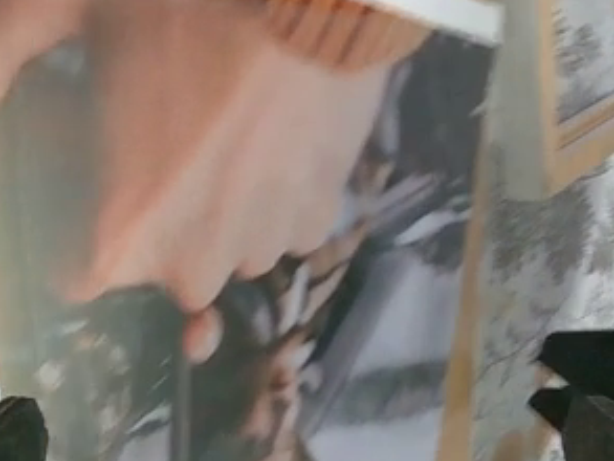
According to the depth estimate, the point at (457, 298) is 398 mm from the camera.
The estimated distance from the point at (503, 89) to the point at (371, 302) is 124 mm.
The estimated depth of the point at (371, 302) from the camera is 349 mm.
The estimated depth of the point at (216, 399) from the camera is 293 mm.
